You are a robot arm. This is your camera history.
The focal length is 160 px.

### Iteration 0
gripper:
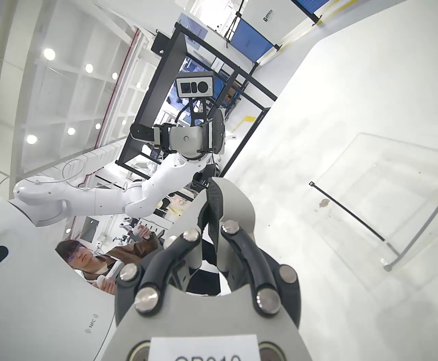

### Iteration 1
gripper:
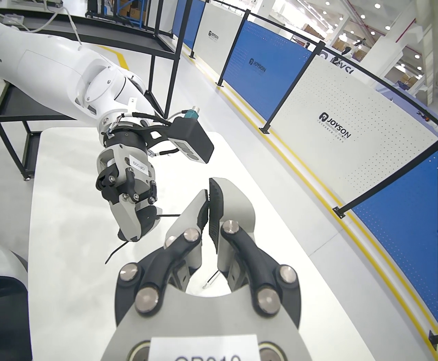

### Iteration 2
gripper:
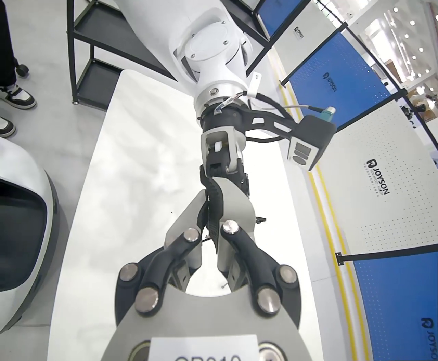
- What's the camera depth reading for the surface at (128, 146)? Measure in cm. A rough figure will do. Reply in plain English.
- The camera is separated from the surface at (128, 146) by 32cm.
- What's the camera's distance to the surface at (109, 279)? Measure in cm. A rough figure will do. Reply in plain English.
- The distance from the camera to the surface at (109, 279) is 23cm.
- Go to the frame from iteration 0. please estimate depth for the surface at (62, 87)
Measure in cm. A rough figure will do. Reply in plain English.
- The depth of the surface at (62, 87) is 222cm.
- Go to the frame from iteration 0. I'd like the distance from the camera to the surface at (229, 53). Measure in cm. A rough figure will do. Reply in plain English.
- Judging by eye, the surface at (229, 53) is 224cm from the camera.
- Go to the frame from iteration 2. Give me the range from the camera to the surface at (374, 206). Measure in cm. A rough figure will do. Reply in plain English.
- The camera is separated from the surface at (374, 206) by 121cm.
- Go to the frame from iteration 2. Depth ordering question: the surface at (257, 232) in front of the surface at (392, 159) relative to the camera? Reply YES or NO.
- YES
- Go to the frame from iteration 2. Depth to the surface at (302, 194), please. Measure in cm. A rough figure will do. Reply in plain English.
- The image puts the surface at (302, 194) at a depth of 138cm.
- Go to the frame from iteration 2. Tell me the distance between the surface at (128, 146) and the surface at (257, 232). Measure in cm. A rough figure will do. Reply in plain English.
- The distance separating the surface at (128, 146) and the surface at (257, 232) is roughly 36cm.
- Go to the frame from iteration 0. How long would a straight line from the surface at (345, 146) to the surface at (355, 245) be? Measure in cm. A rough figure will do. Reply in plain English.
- A string stretched from the surface at (345, 146) to the surface at (355, 245) would measure 14cm.
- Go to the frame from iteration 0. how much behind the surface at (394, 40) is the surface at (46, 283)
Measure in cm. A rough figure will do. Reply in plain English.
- The additional distance from the camera to the surface at (46, 283), beyond the surface at (394, 40), is 8cm.
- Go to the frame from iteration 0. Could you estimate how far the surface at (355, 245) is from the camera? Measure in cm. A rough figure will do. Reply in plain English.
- The distance from the camera to the surface at (355, 245) is 16cm.
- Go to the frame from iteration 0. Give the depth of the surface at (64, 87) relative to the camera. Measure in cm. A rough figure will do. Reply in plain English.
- The surface at (64, 87) sits 224cm from the camera.
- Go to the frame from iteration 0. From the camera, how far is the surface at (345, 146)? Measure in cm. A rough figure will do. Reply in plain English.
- The camera's distance to the surface at (345, 146) comes out to 24cm.
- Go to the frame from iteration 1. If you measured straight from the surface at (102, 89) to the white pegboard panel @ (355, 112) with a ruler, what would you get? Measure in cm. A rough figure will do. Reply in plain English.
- The real-world distance between the surface at (102, 89) and the white pegboard panel @ (355, 112) is approximately 154cm.
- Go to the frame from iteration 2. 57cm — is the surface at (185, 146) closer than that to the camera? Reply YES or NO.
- YES
